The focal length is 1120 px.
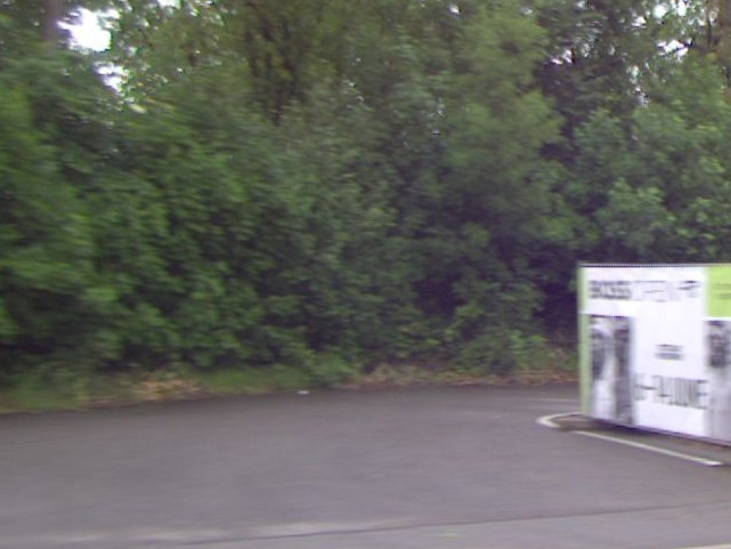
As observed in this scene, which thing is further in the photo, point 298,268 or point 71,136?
point 298,268

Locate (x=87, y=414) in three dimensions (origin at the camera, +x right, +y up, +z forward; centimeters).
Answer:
(-334, -168, 1472)

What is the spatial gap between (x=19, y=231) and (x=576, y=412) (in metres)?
8.56

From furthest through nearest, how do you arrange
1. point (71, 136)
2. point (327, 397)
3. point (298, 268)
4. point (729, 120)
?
point (729, 120) → point (298, 268) → point (71, 136) → point (327, 397)

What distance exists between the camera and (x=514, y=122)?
836 inches

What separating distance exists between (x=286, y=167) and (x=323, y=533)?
1352 centimetres

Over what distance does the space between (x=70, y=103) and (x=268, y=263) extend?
4.26 meters

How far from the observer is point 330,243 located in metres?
20.4

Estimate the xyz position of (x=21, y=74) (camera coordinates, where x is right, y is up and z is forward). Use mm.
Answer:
(-5310, 2999, 19503)

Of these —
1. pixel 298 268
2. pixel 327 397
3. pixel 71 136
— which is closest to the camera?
pixel 327 397

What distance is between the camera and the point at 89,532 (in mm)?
7554

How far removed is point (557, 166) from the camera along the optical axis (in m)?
23.7

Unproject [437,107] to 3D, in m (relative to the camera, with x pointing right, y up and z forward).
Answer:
(1.43, 3.04, 21.81)

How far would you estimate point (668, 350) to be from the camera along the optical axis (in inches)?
462

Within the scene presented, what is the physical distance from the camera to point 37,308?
16.7 meters

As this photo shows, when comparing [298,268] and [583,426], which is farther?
[298,268]

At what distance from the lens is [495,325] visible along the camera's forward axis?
73.3 feet

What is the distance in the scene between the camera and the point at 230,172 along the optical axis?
61.5 ft

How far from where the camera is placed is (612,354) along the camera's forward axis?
41.7ft

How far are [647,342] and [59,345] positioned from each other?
8.90 metres

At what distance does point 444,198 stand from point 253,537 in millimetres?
18393

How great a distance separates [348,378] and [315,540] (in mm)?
13278

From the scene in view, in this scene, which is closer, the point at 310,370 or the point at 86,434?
the point at 86,434
